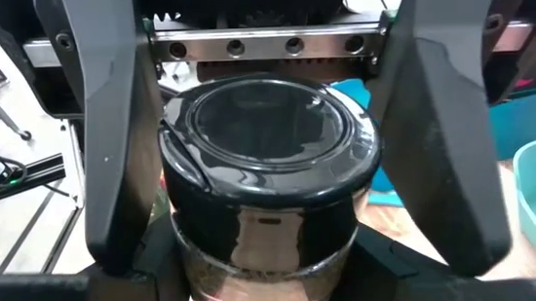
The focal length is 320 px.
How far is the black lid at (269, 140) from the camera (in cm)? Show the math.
Real span ≈ 4.0 cm
Edge pixels: (161, 140), (378, 140)
Apparent span = 378 - 161 = 217 px
Distance from the camera = focal length × real span / apparent span = 320 × 4.0 / 217 = 5.9 cm
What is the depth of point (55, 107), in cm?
13.2
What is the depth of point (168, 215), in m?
0.089
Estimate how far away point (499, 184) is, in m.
0.054
